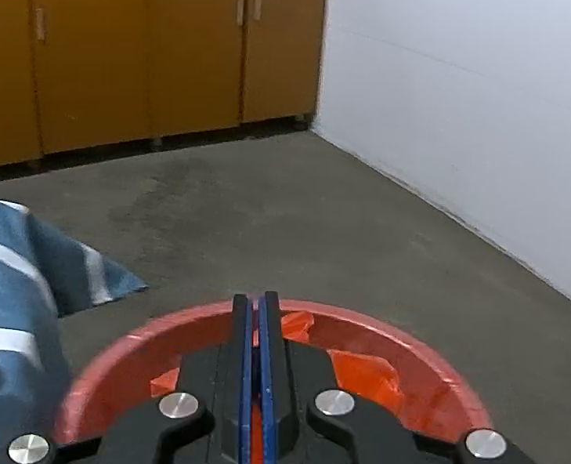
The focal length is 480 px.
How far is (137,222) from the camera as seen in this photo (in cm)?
142.3

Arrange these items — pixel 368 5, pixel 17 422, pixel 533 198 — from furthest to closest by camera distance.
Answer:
pixel 368 5
pixel 533 198
pixel 17 422

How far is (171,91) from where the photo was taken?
172.9 centimetres

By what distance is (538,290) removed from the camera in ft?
4.115

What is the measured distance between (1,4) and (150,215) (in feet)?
2.857

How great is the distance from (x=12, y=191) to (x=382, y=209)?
4.222ft

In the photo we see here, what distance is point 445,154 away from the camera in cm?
154.2

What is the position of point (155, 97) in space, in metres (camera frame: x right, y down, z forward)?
(-0.484, -0.498, 1.710)

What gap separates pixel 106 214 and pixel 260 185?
544mm

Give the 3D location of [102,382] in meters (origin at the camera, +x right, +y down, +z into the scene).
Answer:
(-0.121, 0.103, 0.298)

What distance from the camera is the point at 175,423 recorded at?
0.075 metres

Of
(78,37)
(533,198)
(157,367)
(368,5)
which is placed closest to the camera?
(157,367)

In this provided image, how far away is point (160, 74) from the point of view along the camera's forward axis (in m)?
1.670

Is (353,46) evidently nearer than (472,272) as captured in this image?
No

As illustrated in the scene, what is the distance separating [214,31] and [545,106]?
1.191 meters

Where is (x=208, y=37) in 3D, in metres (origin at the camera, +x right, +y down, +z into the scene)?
(-0.283, -0.724, 1.687)

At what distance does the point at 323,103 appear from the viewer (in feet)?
6.753

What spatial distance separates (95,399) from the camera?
0.287 meters

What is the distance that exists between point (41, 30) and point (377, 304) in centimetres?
135.2

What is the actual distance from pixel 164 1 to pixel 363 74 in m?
0.801

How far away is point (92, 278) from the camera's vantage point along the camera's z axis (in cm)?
66.4

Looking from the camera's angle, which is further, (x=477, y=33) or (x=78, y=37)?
(x=78, y=37)
